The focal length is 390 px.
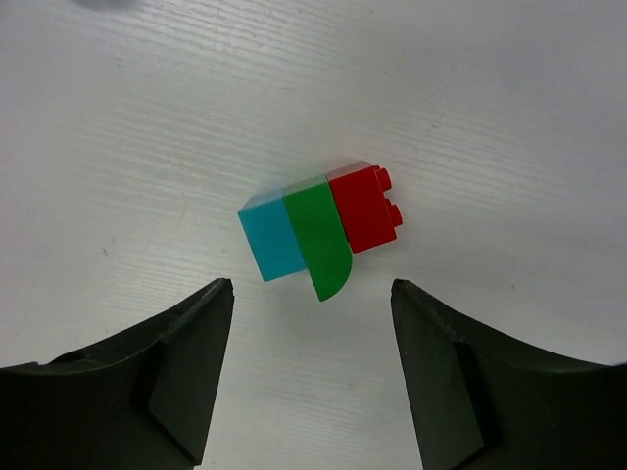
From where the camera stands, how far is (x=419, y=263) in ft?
0.623

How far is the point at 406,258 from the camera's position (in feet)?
0.621

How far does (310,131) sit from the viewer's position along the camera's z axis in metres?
0.174

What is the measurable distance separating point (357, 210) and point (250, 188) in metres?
0.056

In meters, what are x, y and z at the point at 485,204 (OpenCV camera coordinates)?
(0.083, -0.014, 0.182)

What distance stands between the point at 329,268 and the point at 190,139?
0.282 feet

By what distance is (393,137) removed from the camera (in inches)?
6.88

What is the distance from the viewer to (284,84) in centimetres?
16.9

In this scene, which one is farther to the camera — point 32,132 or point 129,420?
point 32,132

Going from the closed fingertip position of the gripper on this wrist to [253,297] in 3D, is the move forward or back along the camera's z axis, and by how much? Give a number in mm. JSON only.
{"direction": "forward", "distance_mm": 45}

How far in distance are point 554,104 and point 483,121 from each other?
0.105ft

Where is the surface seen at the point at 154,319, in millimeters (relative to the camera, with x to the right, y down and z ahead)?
(-41, 23, 101)

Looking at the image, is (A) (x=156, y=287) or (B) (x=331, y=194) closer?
(B) (x=331, y=194)

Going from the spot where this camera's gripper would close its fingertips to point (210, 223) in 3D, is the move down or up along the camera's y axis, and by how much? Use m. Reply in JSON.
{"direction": "up", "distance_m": 0.025}

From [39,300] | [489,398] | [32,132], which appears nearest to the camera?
[489,398]

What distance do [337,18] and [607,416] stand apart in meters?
0.165

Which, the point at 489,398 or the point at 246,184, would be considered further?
the point at 246,184

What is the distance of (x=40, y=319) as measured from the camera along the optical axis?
0.196 meters

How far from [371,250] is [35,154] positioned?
16.3cm

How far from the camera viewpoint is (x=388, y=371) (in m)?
0.205

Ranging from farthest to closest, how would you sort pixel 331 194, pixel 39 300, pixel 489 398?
1. pixel 39 300
2. pixel 331 194
3. pixel 489 398

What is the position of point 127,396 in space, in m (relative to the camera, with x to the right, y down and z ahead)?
(-0.033, 0.029, 0.069)

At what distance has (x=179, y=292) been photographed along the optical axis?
0.633 feet

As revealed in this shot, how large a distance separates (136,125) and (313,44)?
8.6 centimetres

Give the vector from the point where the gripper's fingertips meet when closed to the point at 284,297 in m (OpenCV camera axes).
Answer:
(-0.013, 0.011, 0.045)

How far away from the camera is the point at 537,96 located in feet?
0.558

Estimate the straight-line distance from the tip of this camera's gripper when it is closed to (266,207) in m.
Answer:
0.035
